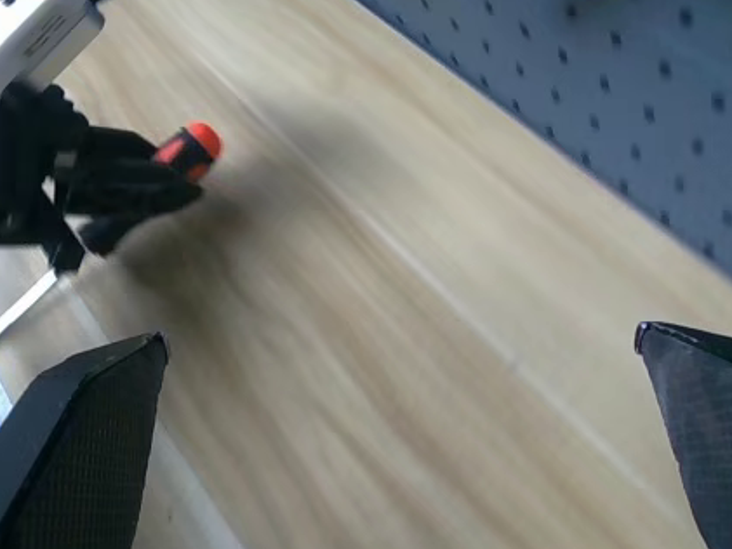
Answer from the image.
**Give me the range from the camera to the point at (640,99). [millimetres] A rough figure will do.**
291mm

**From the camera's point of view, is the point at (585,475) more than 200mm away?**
yes

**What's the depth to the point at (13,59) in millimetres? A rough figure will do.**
249mm

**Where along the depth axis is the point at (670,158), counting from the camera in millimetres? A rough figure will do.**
298mm

